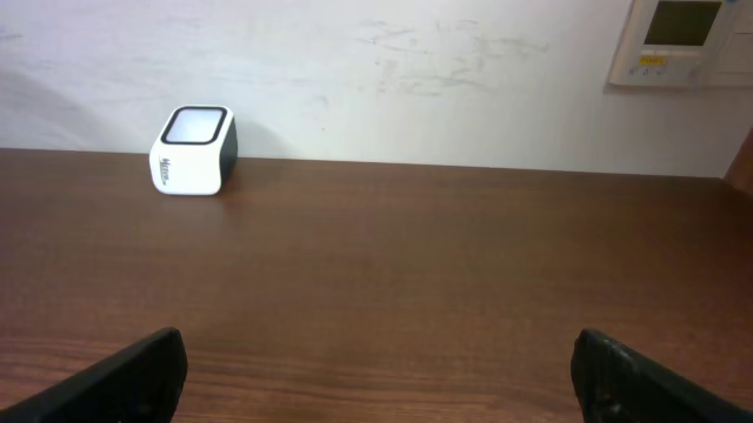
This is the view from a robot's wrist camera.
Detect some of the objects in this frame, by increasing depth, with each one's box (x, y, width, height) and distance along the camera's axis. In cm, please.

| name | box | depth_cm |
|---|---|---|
| white cube device | [149, 106, 89, 89] | 48.5 |
| white wall control panel | [608, 0, 136, 88] | 52.5 |

